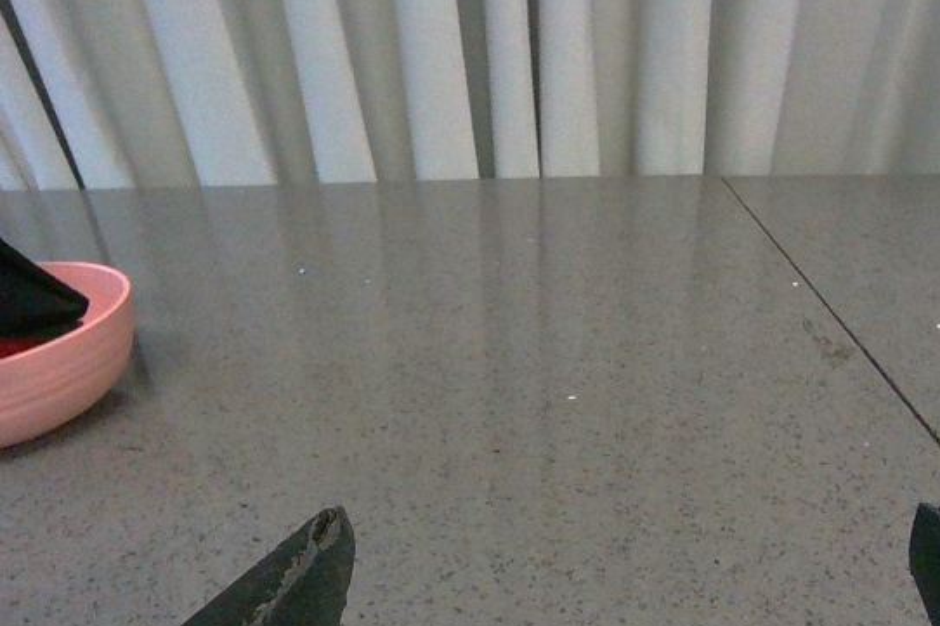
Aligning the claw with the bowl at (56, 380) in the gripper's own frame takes 22.7 centimetres left and 8.5 centimetres down.
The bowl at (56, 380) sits 30.1 centimetres from the gripper's fingertips.
